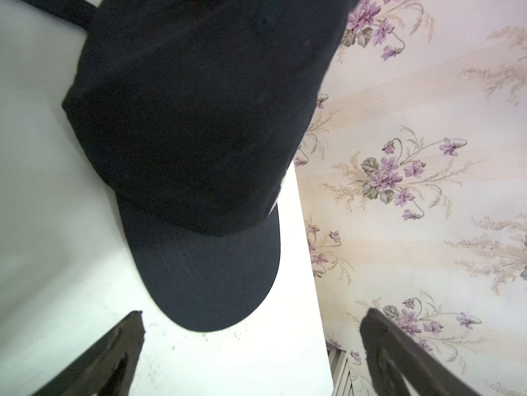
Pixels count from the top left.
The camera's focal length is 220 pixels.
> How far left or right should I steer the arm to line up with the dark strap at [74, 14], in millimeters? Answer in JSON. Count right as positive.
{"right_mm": -99}
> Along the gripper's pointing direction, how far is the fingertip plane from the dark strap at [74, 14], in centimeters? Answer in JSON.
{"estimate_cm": 8.9}
